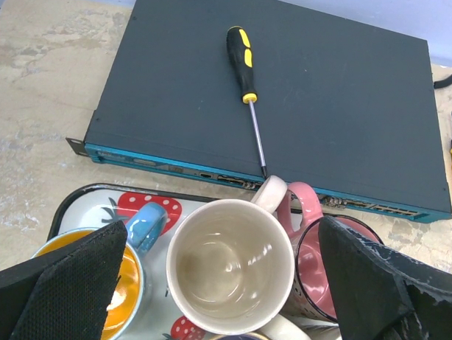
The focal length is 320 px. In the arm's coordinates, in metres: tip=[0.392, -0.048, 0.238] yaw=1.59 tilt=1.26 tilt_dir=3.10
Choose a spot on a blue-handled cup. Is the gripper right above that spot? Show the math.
Blue-handled cup: at (146, 224)
Spot straight below the gripper: (195, 273)
Error right in the image ≈ -0.047 m
Error up in the image ≈ 0.029 m
Image right, in the arm's axes = (cos(yaw), sin(yaw)) = (cos(1.59), sin(1.59)) = (-0.019, 1.000)
Image up, in the arm's axes = (-sin(yaw), cos(yaw)) = (-1.000, -0.019)
Move = error right * image right + error up * image up = -0.047 * (-0.019, 1.000) + 0.029 * (-1.000, -0.019) = (-0.028, -0.048) m
Goal = tip + move = (0.392, -0.048) + (-0.028, -0.048) = (0.364, -0.096) m
Length of the move = sqrt((-0.028)^2 + (-0.048)^2) = 0.056 m
Lined up (within 0.02 m)? 0.056 >= 0.02, so no
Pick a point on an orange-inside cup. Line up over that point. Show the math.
Orange-inside cup: at (124, 300)
Spot straight below the gripper: (195, 273)
Error right in the image ≈ -0.055 m
Error up in the image ≈ -0.030 m
Image right, in the arm's axes = (cos(yaw), sin(yaw)) = (cos(1.59), sin(1.59)) = (-0.019, 1.000)
Image up, in the arm's axes = (-sin(yaw), cos(yaw)) = (-1.000, -0.019)
Move = error right * image right + error up * image up = -0.055 * (-0.019, 1.000) + (-0.030) * (-1.000, -0.019) = (0.031, -0.054) m
Goal = tip + move = (0.392, -0.048) + (0.031, -0.054) = (0.423, -0.102) m
Length of the move = sqrt(0.031^2 + (-0.054)^2) = 0.062 m
Lined up before moving (within 0.02 m)? 0.062 >= 0.02, so no
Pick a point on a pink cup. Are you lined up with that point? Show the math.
Pink cup: at (308, 303)
Spot straight below the gripper: (195, 273)
Error right in the image ≈ 0.080 m
Error up in the image ≈ -0.032 m
Image right, in the arm's axes = (cos(yaw), sin(yaw)) = (cos(1.59), sin(1.59)) = (-0.019, 1.000)
Image up, in the arm's axes = (-sin(yaw), cos(yaw)) = (-1.000, -0.019)
Move = error right * image right + error up * image up = 0.080 * (-0.019, 1.000) + (-0.032) * (-1.000, -0.019) = (0.030, 0.081) m
Goal = tip + move = (0.392, -0.048) + (0.030, 0.081) = (0.422, 0.033) m
Length of the move = sqrt(0.030^2 + 0.081^2) = 0.086 m
Lined up (within 0.02 m)? 0.086 >= 0.02, so no
